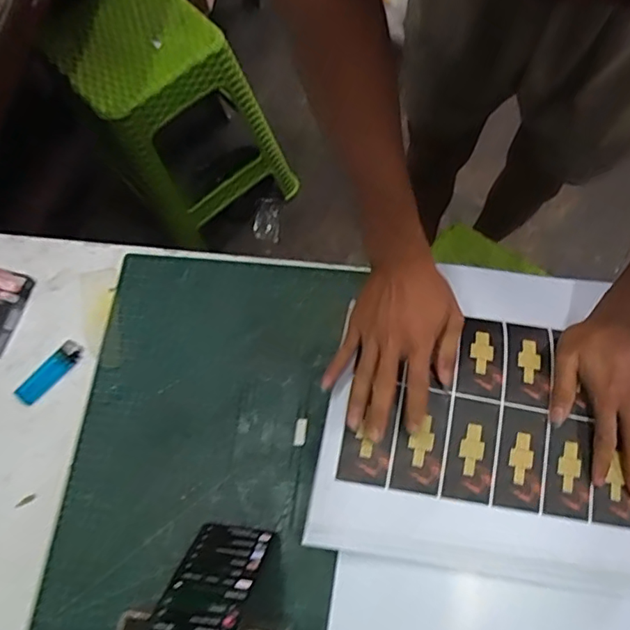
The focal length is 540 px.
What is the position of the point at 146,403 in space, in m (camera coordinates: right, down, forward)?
(-0.180, 0.101, 0.620)

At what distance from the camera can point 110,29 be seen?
115.2 cm

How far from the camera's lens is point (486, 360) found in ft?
1.679

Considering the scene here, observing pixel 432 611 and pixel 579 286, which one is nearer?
pixel 432 611

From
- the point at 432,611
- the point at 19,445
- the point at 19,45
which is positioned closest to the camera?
the point at 432,611

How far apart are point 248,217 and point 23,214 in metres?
0.517

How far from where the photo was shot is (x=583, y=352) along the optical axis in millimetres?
485

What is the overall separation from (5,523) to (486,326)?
1.791ft

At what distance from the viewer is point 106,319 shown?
2.185ft

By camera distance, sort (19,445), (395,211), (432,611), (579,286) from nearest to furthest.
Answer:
(395,211)
(432,611)
(579,286)
(19,445)

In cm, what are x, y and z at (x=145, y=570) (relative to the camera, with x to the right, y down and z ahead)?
(-16.6, 26.0, 55.1)

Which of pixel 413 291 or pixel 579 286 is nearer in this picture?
pixel 413 291

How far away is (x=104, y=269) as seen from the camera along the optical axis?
0.692 metres

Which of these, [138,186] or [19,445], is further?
[138,186]

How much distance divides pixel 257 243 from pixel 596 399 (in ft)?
3.785

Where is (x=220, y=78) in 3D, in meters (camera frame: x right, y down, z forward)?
(-0.177, -0.471, 1.163)

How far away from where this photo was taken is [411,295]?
0.471m

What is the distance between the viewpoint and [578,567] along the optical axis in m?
0.463

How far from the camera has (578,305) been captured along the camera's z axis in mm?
565

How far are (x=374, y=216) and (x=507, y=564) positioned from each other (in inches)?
13.69

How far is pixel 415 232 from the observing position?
46.8cm

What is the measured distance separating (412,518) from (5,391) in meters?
0.483

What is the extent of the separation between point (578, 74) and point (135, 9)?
932 mm
